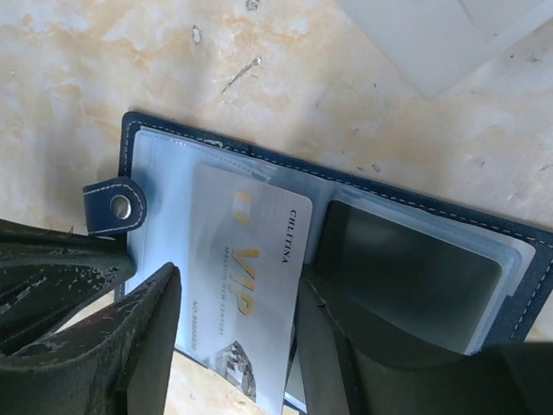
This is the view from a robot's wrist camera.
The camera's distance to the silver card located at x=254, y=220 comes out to 0.142m.
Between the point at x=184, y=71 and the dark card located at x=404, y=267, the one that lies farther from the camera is the point at x=184, y=71.
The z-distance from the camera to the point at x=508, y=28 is 0.082m.
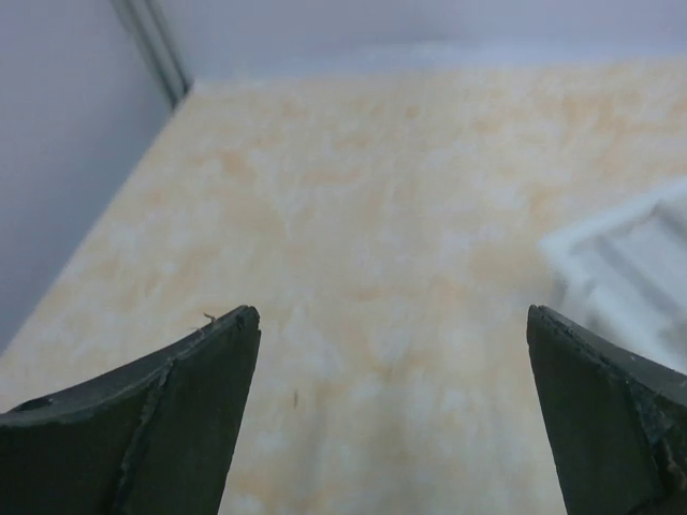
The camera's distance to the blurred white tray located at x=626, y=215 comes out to 0.216m.
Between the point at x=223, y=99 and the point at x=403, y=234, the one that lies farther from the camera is the point at x=223, y=99.
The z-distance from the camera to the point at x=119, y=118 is 0.508m.
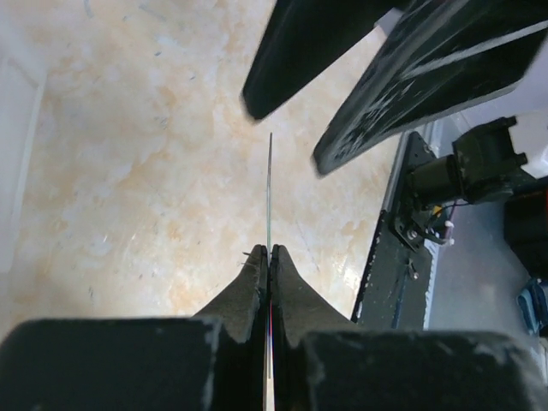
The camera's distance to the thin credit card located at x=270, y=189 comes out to 0.354m.
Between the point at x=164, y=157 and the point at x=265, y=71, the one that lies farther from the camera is the point at x=164, y=157.
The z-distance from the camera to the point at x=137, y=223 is 0.260m.
